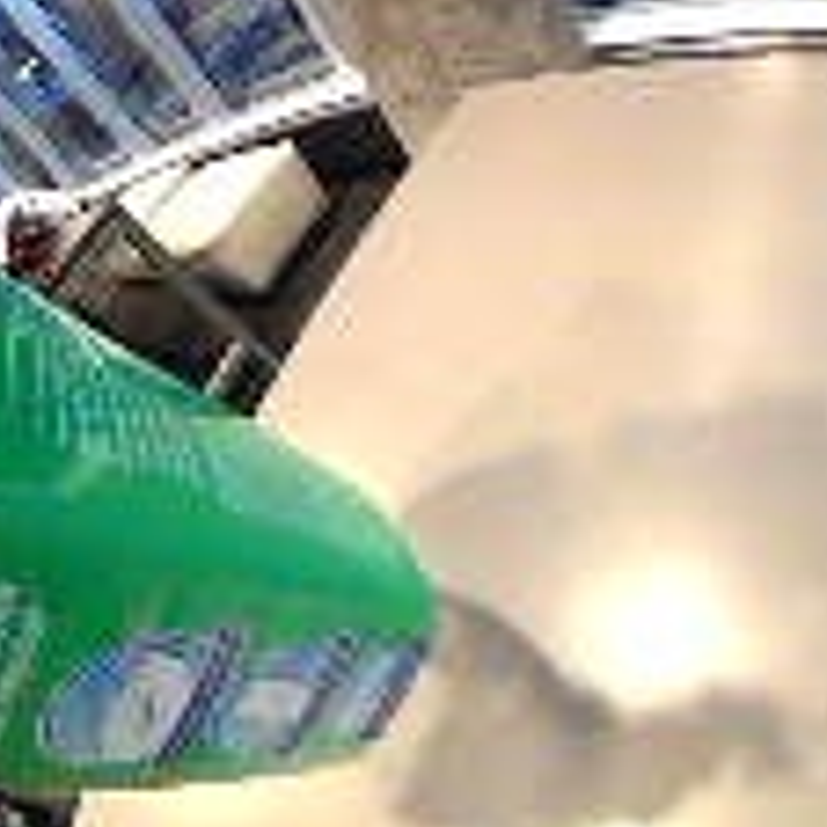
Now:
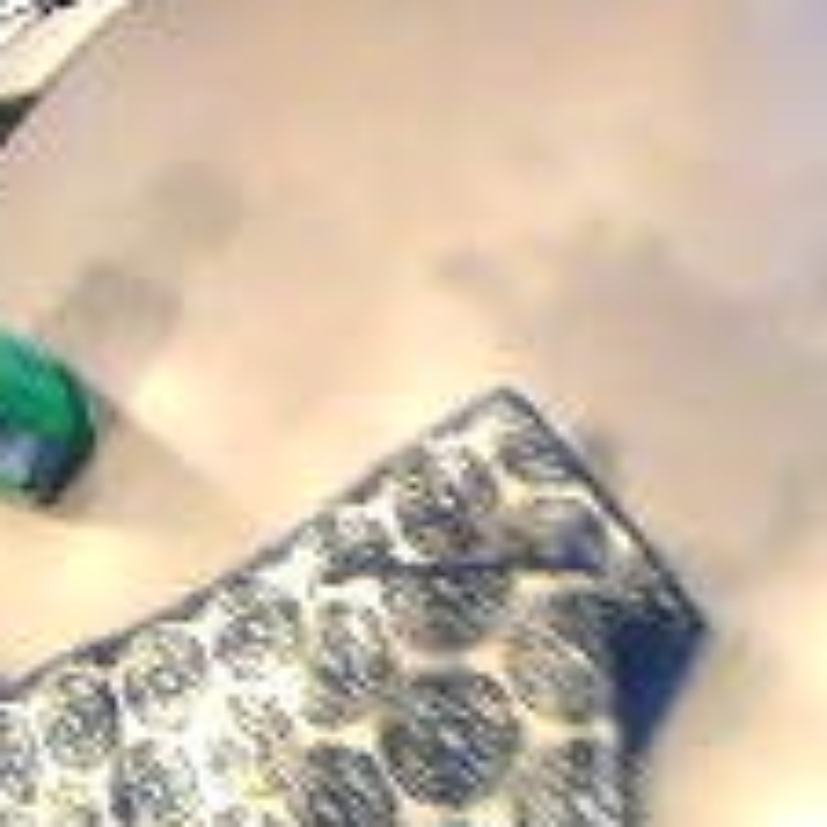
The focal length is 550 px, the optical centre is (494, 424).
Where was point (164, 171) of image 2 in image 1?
[675, 377]
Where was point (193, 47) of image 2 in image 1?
[584, 199]
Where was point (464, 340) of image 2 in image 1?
out of view
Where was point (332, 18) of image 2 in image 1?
[774, 170]
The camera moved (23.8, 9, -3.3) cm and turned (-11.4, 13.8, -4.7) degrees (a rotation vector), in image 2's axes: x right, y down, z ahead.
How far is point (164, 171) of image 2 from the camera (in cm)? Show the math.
Match in image 1: (675, 377)
Lens distortion: too large to triangulate
Depth: about 29.9 cm
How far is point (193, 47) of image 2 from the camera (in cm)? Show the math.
Match in image 1: (584, 199)
Lens distortion: too large to triangulate
Depth: about 35.6 cm
